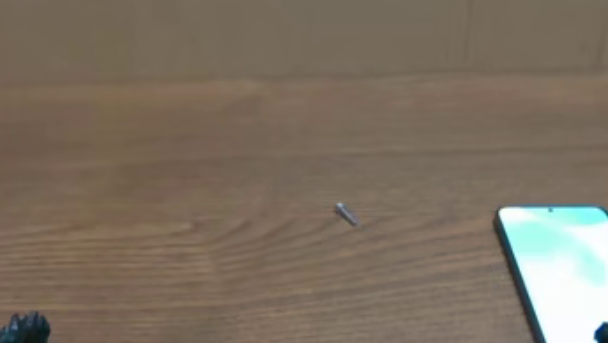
Distance, the spot at pixel (458, 266) to the spot at pixel (364, 15)?
A. 1.6 in
B. 12.3 in
C. 3.2 in
D. 6.3 in
B.
Which of these two is further from the camera: the spot at pixel (458, 266), the spot at pixel (373, 124)?
A. the spot at pixel (373, 124)
B. the spot at pixel (458, 266)
A.
What depth would a depth sensor at the camera report for the spot at pixel (342, 174)?
A. 9.5 in
B. 17.7 in
C. 33.1 in
B.
dist the spot at pixel (342, 174) to the spot at pixel (248, 193)?
A. 2.9 in
B. 5.4 in
A.
Camera-to-spot at pixel (575, 4) range?
A. 48.6 in
B. 22.5 in
B.
In three-dimensional space, how far apart are the spot at pixel (188, 98) and the spot at pixel (575, 4)?
A. 9.4 in
B. 16.0 in
B.
What distance separates the spot at pixel (188, 98) from the camera?
A. 22.9 in
B. 13.2 in
C. 69.0 in
D. 39.7 in
A.
How far is the spot at pixel (248, 193) from me, looking through this camera?
A. 10.1 in
B. 17.1 in
B.
